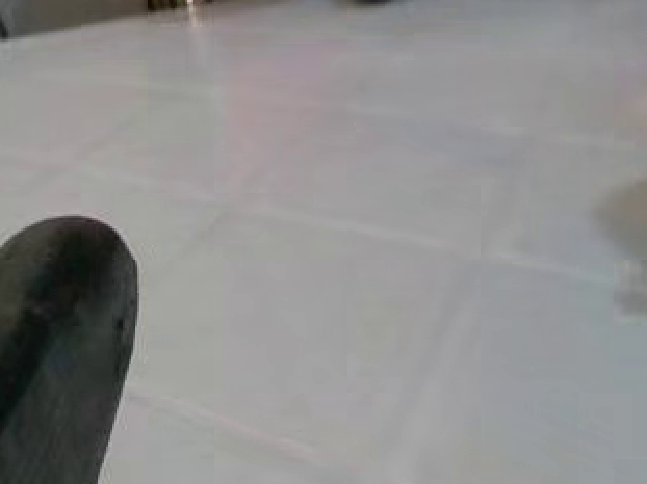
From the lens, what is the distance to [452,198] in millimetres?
337

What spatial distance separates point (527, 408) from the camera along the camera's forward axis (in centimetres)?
22.7

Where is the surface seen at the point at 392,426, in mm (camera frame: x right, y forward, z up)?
(19, 227, -49)

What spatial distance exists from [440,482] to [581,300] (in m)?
0.089

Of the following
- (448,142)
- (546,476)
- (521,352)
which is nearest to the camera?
(546,476)

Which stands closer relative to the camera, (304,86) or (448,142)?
(448,142)

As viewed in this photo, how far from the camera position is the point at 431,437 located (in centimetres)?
22.2

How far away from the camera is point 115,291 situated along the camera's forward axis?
94mm

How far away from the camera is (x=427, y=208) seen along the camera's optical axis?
332mm

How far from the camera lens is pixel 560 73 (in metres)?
0.447

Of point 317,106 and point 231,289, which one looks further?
point 317,106

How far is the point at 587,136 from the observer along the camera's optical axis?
374mm

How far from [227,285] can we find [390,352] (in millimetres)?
73

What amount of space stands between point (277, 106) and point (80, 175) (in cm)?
11.1

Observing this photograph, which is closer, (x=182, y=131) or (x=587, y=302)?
(x=587, y=302)

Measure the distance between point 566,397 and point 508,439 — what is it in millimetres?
23

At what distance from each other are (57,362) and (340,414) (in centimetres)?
16.5

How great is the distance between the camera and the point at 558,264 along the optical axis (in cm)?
28.6

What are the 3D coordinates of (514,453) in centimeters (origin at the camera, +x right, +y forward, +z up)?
(4.8, 21.3, -5.3)

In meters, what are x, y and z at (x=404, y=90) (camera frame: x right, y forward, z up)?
(0.044, 0.453, 0.082)

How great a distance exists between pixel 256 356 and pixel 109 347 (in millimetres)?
173

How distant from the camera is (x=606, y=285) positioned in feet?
0.891

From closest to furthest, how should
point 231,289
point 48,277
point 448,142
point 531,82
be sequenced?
point 48,277 → point 231,289 → point 448,142 → point 531,82
